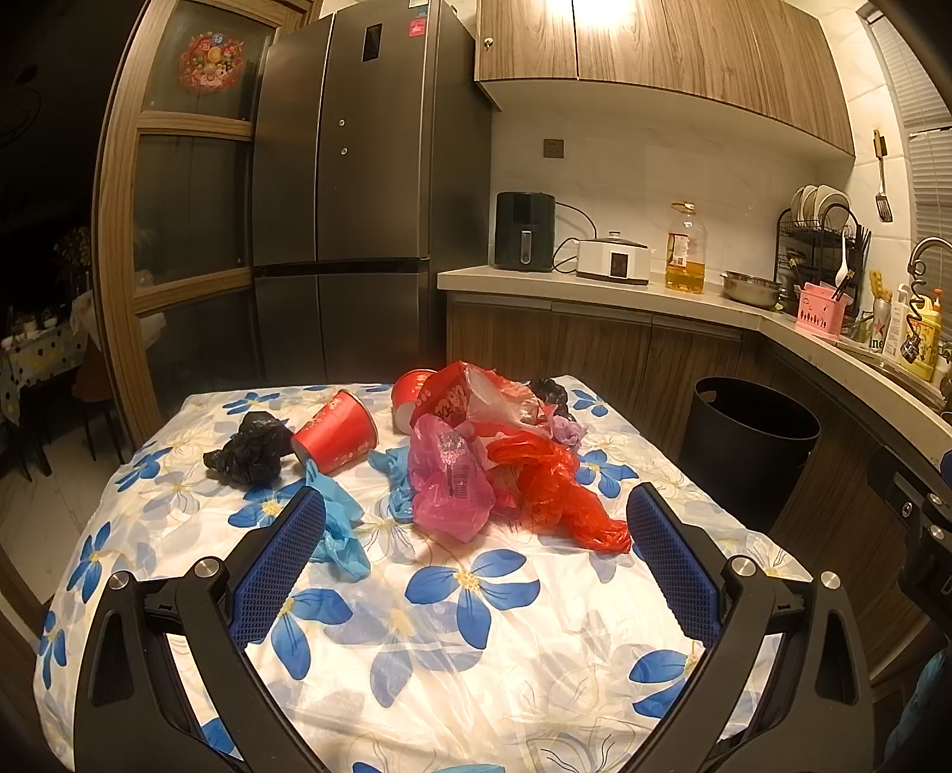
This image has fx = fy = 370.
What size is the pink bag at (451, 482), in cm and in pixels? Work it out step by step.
Real size ≈ 10.0 cm
Edges: (444, 421), (458, 541)
Size in pixels = √((458 - 444)² + (541 - 421)²) = 121 px
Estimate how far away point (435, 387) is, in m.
0.384
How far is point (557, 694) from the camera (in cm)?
17.4
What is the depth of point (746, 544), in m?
0.280
